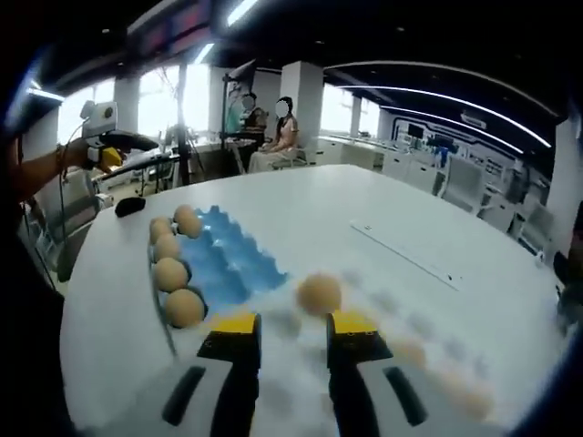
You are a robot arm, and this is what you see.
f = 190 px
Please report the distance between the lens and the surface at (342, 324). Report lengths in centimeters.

~9.0 cm

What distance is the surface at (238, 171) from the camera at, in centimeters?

~220.7 cm

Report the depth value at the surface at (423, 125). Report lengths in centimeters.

~484.6 cm

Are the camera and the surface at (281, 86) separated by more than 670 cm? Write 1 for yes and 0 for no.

0

